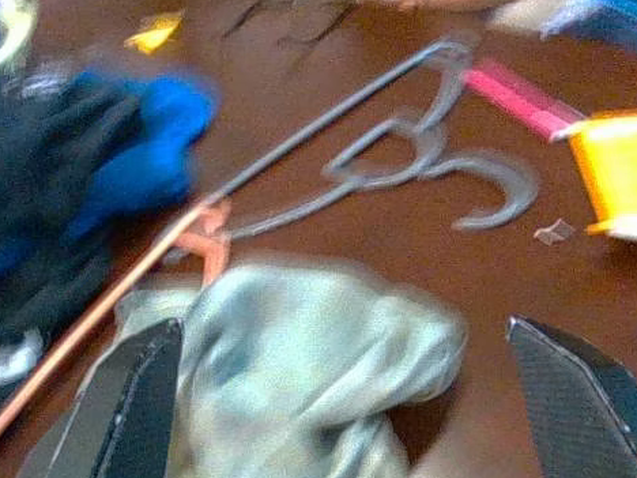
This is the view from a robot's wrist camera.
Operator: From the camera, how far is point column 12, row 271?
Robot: The depth of point column 12, row 271 is 35.7 cm.
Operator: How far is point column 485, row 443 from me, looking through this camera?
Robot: Along the camera's viewing axis, point column 485, row 443 is 27.1 cm out.
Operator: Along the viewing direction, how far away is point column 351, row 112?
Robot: Looking through the camera, point column 351, row 112 is about 52.2 cm away.
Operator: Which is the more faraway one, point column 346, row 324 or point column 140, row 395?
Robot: In this photo, of point column 346, row 324 and point column 140, row 395, the more distant one is point column 346, row 324.
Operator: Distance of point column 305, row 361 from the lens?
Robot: The estimated depth of point column 305, row 361 from the camera is 23.8 cm.
